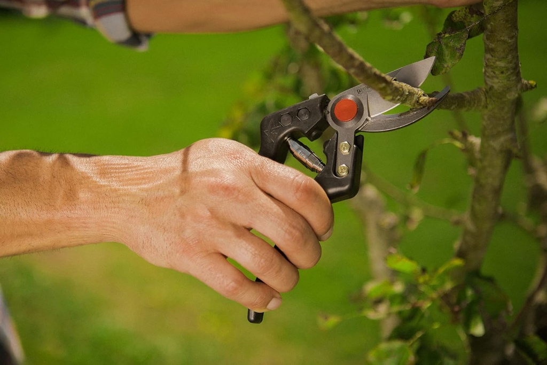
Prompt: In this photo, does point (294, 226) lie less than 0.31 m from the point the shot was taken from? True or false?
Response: false

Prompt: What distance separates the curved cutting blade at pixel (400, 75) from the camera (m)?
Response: about 0.493 m

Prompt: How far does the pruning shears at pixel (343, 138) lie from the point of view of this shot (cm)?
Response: about 51.1 cm

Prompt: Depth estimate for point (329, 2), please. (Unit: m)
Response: about 0.571 m

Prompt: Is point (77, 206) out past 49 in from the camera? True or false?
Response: false

